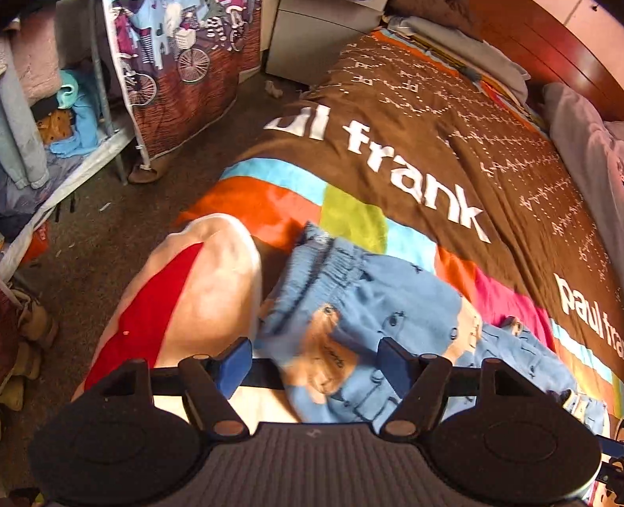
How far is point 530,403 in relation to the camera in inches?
2.05

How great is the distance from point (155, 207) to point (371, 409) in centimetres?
73.4

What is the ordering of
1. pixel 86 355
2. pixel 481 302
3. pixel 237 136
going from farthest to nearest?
pixel 237 136 > pixel 86 355 > pixel 481 302

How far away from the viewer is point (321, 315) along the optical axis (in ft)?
0.55

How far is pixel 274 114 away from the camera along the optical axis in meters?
1.01

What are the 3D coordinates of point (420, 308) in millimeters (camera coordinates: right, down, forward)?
(79, 39, 200)

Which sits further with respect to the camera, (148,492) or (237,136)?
(237,136)

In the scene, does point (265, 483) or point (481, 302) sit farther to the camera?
point (481, 302)

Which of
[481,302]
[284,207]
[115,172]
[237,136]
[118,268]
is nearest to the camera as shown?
[284,207]

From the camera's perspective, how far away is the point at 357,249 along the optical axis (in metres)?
0.20

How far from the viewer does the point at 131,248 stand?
62.1cm

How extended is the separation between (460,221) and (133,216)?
73.4 cm

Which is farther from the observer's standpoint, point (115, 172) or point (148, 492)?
point (115, 172)

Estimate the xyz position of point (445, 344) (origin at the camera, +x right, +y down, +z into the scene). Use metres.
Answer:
(0.103, 0.068, 0.200)

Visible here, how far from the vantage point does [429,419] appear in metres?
0.06

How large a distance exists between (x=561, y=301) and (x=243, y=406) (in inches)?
17.19

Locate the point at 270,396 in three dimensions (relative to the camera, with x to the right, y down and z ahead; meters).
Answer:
(-0.023, 0.079, 0.148)

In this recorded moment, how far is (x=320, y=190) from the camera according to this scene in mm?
253

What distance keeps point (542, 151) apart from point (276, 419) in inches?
38.10

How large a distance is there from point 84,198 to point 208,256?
0.77 meters

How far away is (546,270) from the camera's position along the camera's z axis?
0.33m

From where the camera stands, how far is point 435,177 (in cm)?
33.5

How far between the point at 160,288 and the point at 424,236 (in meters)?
0.24
